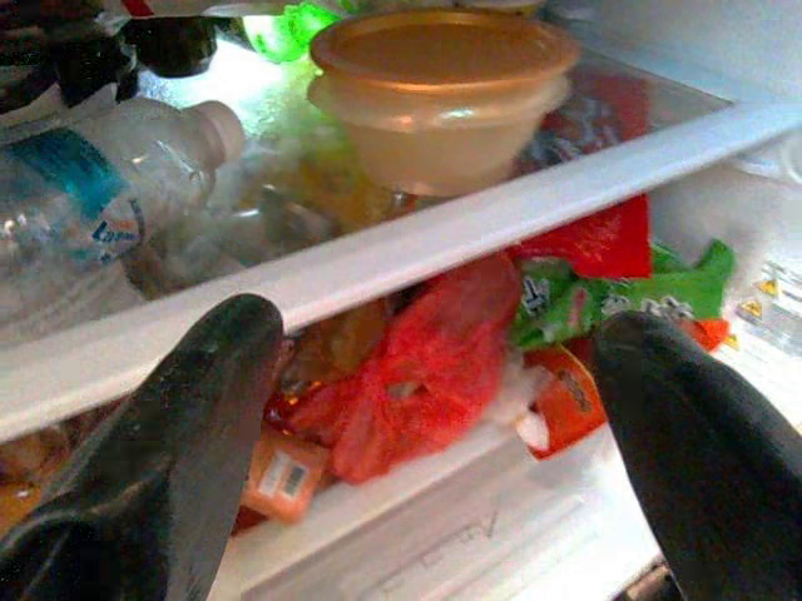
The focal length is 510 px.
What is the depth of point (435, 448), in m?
0.368
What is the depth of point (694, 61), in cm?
37.9
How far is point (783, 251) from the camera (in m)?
0.384
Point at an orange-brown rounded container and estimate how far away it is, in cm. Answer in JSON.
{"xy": [441, 94], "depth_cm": 20.4}
